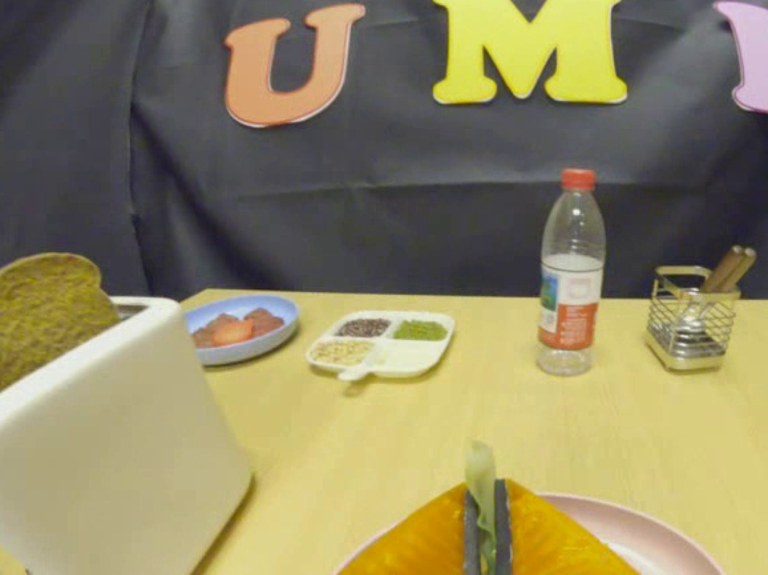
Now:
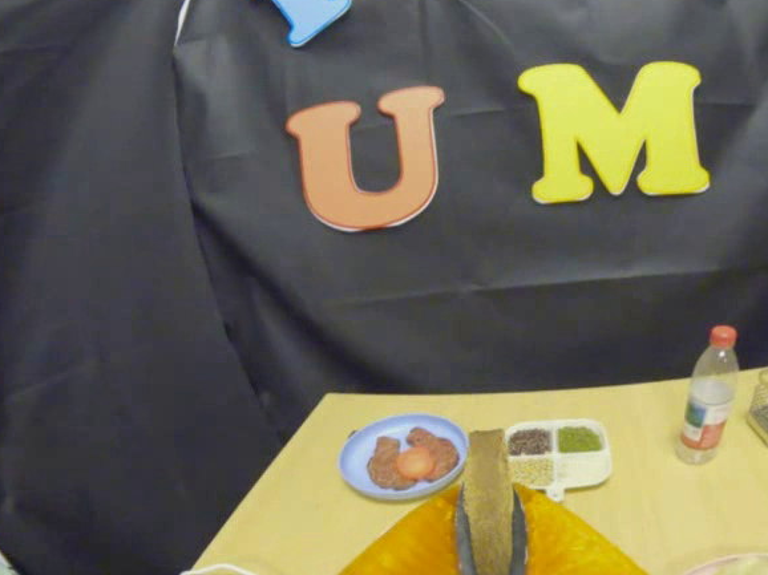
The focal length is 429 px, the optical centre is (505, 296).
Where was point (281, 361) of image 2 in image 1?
[178, 254]
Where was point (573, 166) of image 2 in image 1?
[477, 69]
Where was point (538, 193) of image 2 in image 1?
[439, 93]
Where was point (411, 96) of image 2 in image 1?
[336, 11]
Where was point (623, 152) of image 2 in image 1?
[532, 58]
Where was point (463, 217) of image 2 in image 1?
[363, 115]
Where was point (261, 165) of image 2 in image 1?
[196, 72]
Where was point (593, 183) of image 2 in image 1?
[497, 86]
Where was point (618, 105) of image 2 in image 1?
[529, 16]
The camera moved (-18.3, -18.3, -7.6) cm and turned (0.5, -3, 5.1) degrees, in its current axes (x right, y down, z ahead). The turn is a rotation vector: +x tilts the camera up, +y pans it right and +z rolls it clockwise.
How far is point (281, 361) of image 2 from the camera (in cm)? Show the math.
Match in image 1: (178, 254)
Lens distortion: too large to triangulate
Estimated depth: about 83.3 cm
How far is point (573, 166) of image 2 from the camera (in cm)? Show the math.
Match in image 1: (477, 69)
Lens distortion: too large to triangulate
Estimated depth: about 74.9 cm
